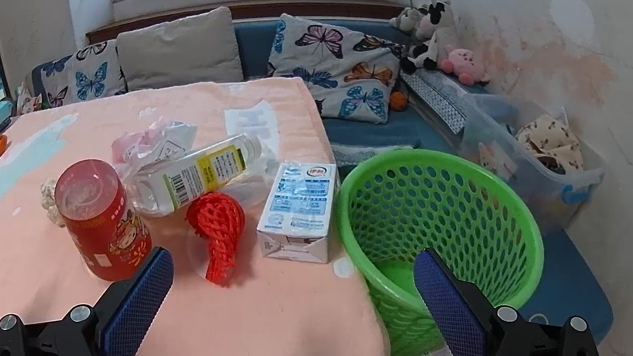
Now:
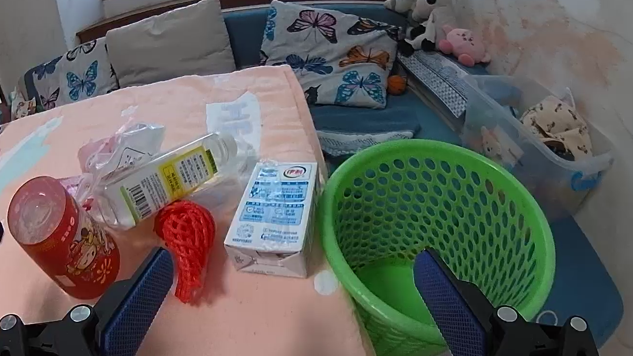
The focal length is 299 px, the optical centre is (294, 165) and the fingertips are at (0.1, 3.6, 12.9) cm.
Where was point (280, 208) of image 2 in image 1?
[305, 201]
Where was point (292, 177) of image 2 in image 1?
[315, 175]
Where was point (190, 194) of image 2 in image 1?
[222, 187]
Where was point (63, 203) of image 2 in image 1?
[115, 184]
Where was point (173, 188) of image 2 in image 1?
[208, 180]
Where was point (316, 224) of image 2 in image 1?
[334, 217]
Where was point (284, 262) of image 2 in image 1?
[309, 247]
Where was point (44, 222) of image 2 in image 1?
[94, 200]
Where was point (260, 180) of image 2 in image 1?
[285, 177]
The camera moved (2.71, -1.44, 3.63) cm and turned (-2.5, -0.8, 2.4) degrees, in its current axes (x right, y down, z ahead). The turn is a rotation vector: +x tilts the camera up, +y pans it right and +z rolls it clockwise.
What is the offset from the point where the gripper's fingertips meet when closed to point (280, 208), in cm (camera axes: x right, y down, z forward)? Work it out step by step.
In image 1: (305, 201)
Lens distortion: small
With the camera's turn undone = (305, 201) rotated by (2.5, 0.8, -2.4) degrees = (310, 187)
Disparity in x = 310 - 280 = 30 px
Pixels from centre = 310 - 294 = 16 px
Depth = (focal length * move right - pixels from centre * move ahead) / disparity = (299 * 2.71 - 16 * 3.63) / 30 = (810.29 - 58.08) / 30 = 752.21 / 30 = 25.1 cm
Right of the camera = (x - centre x) * depth / focal length = (280 - 294) * 25.1 / 299 = -1.2 cm
Down from the camera = (y - centre y) * depth / focal length = (208 - 165) * 25.1 / 299 = 3.6 cm
From the fingertips = (right, down, depth) - fingertips = (-1.2, 3.6, 25.1) - (0.1, 3.6, 12.9) = (-1.3, 0.0, 12.2) cm
Between the fingers? no
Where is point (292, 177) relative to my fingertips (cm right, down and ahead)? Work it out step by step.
In image 1: (315, 175)
Lens distortion: small
With the camera's turn undone = (315, 175) rotated by (2.5, 0.8, -2.4) degrees = (319, 161)
Disparity in x = 319 - 292 = 27 px
Pixels from centre = 319 - 294 = 25 px
Depth = (focal length * move right - pixels from centre * move ahead) / disparity = (299 * 2.71 - 25 * 3.63) / 27 = (810.29 - 90.75) / 27 = 719.54 / 27 = 26.6 cm
Right of the camera = (x - centre x) * depth / focal length = (292 - 294) * 26.6 / 299 = -0.2 cm
Down from the camera = (y - centre y) * depth / focal length = (177 - 165) * 26.6 / 299 = 1.1 cm
From the fingertips = (right, down, depth) - fingertips = (-0.2, 1.1, 26.6) - (0.1, 3.6, 12.9) = (-0.3, -2.5, 13.7) cm
Between the fingers? no
